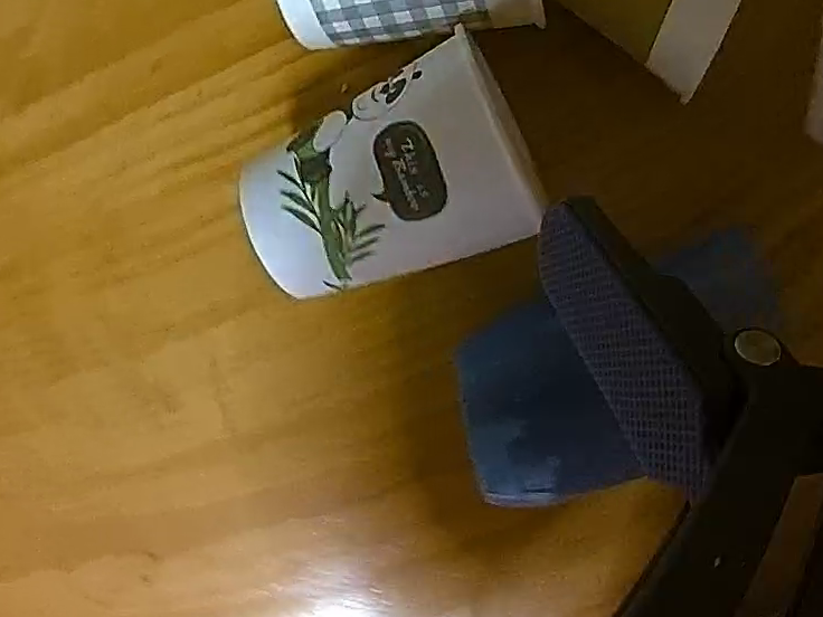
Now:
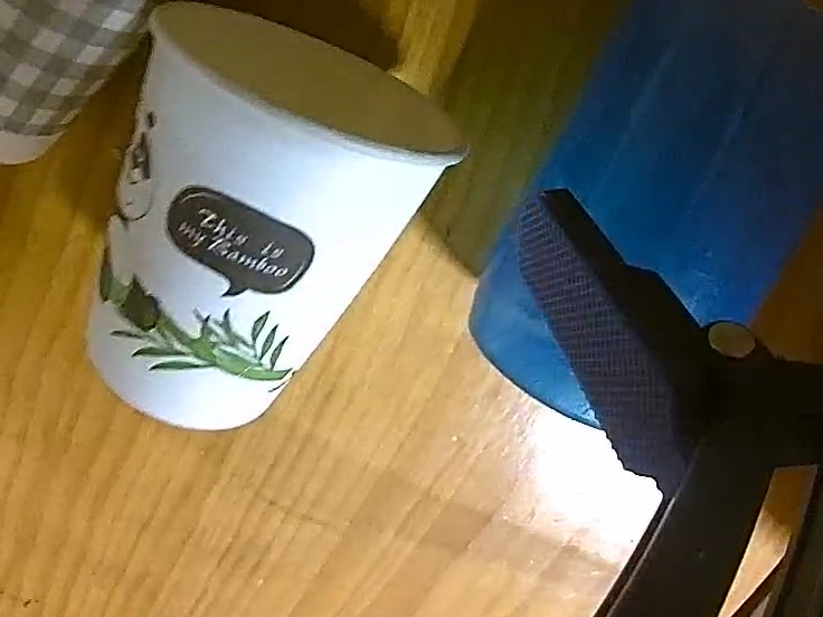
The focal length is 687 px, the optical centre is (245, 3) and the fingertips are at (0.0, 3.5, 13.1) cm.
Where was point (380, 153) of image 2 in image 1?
[522, 185]
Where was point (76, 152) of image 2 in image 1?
[332, 63]
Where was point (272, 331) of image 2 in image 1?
[372, 240]
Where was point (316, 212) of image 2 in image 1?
[464, 189]
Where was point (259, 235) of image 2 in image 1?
[425, 176]
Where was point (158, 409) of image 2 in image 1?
[256, 236]
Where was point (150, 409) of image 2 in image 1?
[251, 232]
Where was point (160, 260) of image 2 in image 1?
[354, 149]
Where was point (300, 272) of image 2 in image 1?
[424, 215]
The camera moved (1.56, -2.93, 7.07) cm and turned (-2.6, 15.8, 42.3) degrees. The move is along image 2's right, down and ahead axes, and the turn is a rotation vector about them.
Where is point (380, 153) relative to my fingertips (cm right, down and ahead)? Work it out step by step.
Same point in image 1: (522, 185)
Lens distortion: large, but it has little effect on this depth
With the camera's turn undone = (522, 185) rotated by (2.6, -15.8, -42.3) degrees = (367, -8)
Parallax in y = -8 - 153 = -161 px
Pixels from centre = -8 - 3 = -11 px
Depth = (focal length * move down - pixels from centre * move ahead) / parallax = (687 * (-2.93) - (-11) * 7.07) / (-161) = (-2012.91 - (-77.77)) / (-161) = -1935.14 / (-161) = 12.0 cm
Right of the camera = (x - centre x) * depth / focal length = (380 - 245) * 12.0 / 687 = 2.4 cm
Down from the camera = (y - centre y) * depth / focal length = (153 - 3) * 12.0 / 687 = 2.6 cm
Offset = (right, down, depth) - fingertips = (2.4, 2.6, 12.0) - (0.0, 3.5, 13.1) = (2.4, -0.9, -1.1) cm
Would closing now pinch that exact spot? maybe
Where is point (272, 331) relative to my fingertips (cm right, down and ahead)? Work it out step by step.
Same point in image 1: (372, 240)
Lens distortion: too large to triangulate
Depth by eye ~ 12.5 cm
Right of the camera ~ 0.5 cm
Down from the camera ~ 6.5 cm
Offset = (right, down, depth) - fingertips = (0.5, 6.5, 12.5) - (0.0, 3.5, 13.1) = (0.5, 3.0, -0.6) cm
Would closing now pinch that exact spot? no
